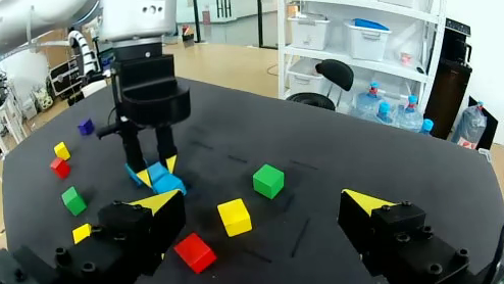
> Scanning the photo from top to bottom, which of the red cube located at (192, 249) or the green cube located at (268, 178) would you reach first?
The green cube
> If the rule is 'grab the red cube located at (192, 249) unless it is closer to the camera than the green cube located at (268, 178)', should the red cube located at (192, 249) be grabbed?
No
> If a robot told to pick up whichever of the green cube located at (268, 178) or the red cube located at (192, 249) is on the right grabbed the wrong one, which did it grab?
The red cube
> Suppose a cable pulls the green cube located at (268, 178) and the red cube located at (192, 249) toward the lens at the same speed. Does the red cube located at (192, 249) arrive first?
Yes
> Suppose a light puff of air blows the green cube located at (268, 178) slightly toward the camera's right. Do the green cube located at (268, 178) and the red cube located at (192, 249) end up closer together or further apart?
Further apart
